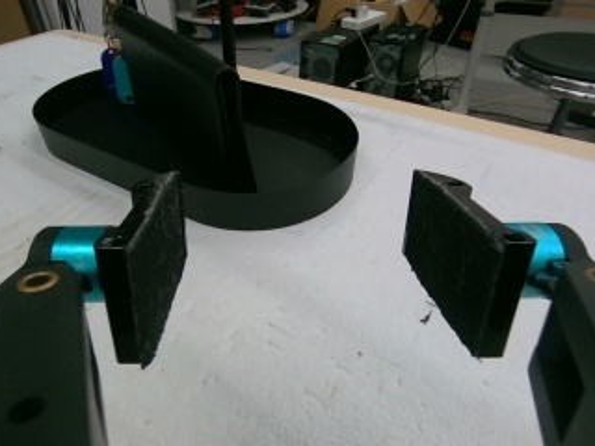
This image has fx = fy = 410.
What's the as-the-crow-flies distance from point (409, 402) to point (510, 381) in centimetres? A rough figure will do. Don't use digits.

Five centimetres

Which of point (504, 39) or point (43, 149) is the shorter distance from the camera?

Point (43, 149)

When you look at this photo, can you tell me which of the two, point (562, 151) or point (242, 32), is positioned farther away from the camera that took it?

Point (242, 32)

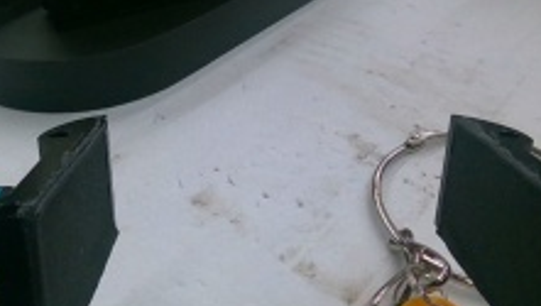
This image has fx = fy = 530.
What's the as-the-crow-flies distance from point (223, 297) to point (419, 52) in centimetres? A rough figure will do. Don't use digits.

Nineteen centimetres

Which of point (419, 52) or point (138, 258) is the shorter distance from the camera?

Point (138, 258)

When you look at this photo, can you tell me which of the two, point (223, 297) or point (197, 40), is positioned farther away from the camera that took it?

Point (197, 40)

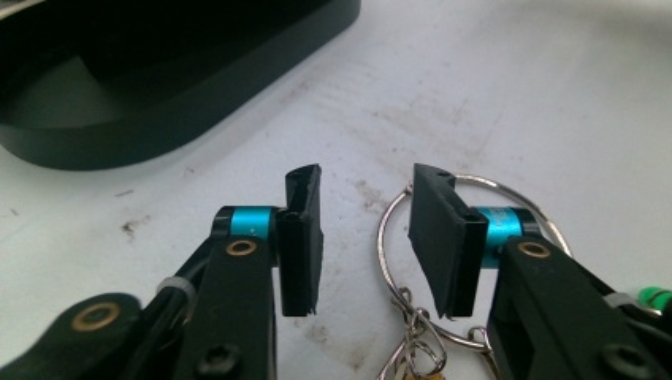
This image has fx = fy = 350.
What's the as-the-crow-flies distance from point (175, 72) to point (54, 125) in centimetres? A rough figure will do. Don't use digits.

Eight centimetres

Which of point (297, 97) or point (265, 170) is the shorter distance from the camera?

Point (265, 170)

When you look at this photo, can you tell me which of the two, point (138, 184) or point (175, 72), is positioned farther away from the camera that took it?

Point (175, 72)

